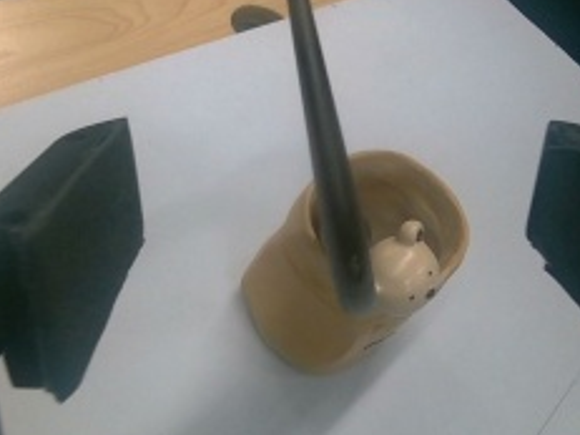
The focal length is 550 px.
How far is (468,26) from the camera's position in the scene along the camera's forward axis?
46.3 centimetres

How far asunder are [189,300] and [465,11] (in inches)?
14.58

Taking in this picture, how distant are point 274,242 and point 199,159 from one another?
9.5 centimetres

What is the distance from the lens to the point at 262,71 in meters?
0.355

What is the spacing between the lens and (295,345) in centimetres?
23.9

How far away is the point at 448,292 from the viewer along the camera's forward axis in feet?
1.013

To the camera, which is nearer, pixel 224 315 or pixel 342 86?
pixel 224 315

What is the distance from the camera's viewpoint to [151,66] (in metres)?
0.329

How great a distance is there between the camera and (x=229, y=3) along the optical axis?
16.20 inches

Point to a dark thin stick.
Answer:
(330,142)

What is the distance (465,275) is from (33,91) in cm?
27.5

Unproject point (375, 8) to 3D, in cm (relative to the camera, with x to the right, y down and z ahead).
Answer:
(6.9, -16.8, 43.3)

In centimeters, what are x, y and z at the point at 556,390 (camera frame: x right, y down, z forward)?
(14.7, 9.5, 29.7)

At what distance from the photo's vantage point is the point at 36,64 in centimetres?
32.8

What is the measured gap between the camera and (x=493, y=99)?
420 mm

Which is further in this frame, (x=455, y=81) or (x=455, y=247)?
(x=455, y=81)

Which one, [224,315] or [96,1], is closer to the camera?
[224,315]

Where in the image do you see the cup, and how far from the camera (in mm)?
(322, 308), 215 mm

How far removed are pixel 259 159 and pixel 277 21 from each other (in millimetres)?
126
